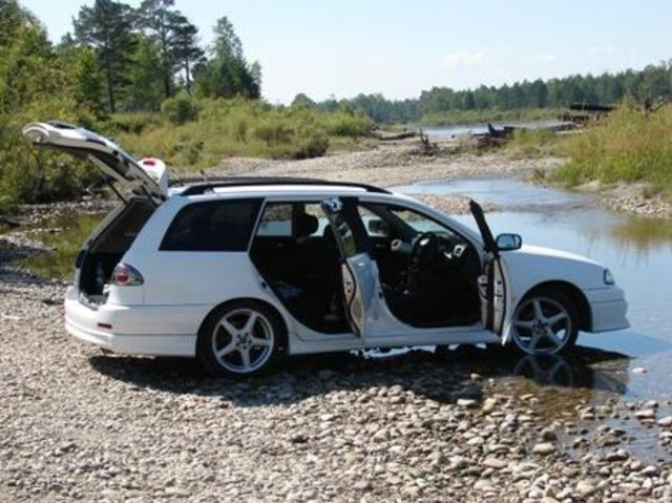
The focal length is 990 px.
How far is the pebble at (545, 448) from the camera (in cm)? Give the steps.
Opposite edges: (532, 448), (555, 448)
Actual size: about 16.0 cm
Size in the image = 555 - 532 = 23 px
Depth = focal length * actual size / size in the image = 990 * 16.0 / 23 = 688.7 cm
